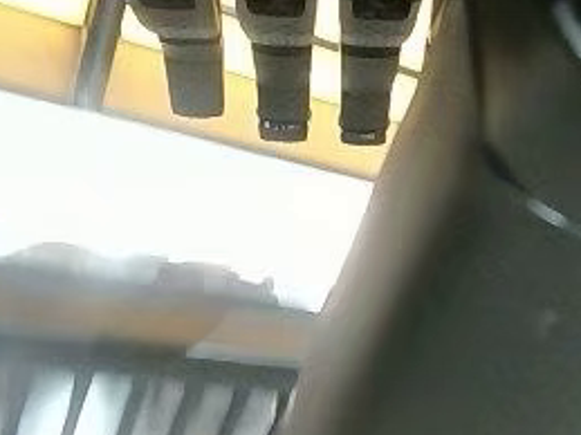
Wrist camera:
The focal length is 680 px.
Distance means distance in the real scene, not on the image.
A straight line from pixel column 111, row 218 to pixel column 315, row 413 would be 22.7 cm long.
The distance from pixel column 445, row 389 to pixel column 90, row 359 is 23.4 cm.
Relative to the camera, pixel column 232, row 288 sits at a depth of 28.7 cm.
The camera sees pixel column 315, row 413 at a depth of 7.4 cm.
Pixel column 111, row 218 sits 28.7 cm from the camera.
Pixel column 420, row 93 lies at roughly 6.2 cm from the camera.
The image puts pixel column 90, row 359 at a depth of 27.4 cm.
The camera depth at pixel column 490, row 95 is 5.2 cm.
